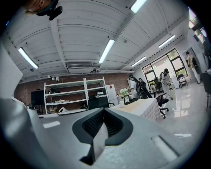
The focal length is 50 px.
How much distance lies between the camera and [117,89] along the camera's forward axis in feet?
11.636

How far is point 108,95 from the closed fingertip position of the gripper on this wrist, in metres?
2.454

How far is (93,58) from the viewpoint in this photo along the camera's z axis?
232.8cm

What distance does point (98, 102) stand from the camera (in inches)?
67.43

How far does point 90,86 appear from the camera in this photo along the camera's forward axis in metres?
2.883

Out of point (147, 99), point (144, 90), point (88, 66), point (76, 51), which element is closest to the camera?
point (147, 99)

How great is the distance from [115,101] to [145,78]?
11.584ft

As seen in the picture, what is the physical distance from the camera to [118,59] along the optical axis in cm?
283.0

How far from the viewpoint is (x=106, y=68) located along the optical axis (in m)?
3.718

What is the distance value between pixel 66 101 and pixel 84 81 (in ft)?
4.092

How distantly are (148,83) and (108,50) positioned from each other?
468.4cm

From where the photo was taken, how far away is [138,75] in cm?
419.0

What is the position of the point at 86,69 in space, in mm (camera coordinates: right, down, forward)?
(-1008, -768, 2592)

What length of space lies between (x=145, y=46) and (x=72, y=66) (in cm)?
395.7

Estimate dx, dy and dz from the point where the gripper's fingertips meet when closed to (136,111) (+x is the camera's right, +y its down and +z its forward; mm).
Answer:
(352, 255, 332)

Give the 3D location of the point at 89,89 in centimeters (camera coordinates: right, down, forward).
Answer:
(-69.7, 26.9, 224.2)

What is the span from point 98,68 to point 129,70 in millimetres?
3339

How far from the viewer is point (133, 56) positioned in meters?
2.749

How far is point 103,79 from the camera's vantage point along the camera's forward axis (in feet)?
8.633

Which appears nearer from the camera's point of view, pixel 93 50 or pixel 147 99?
pixel 147 99

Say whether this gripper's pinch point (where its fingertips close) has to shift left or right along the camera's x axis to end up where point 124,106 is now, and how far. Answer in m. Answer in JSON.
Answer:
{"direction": "right", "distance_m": 0.332}

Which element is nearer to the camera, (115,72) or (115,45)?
(115,45)

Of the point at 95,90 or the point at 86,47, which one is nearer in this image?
the point at 86,47

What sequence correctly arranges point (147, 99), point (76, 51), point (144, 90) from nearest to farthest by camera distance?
point (147, 99) → point (144, 90) → point (76, 51)

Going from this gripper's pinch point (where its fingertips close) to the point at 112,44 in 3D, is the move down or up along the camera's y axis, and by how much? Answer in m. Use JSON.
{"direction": "up", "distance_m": 1.323}

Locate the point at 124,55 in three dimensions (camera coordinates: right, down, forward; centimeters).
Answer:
(114.7, -161.6, 259.9)

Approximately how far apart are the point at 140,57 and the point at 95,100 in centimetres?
406.7
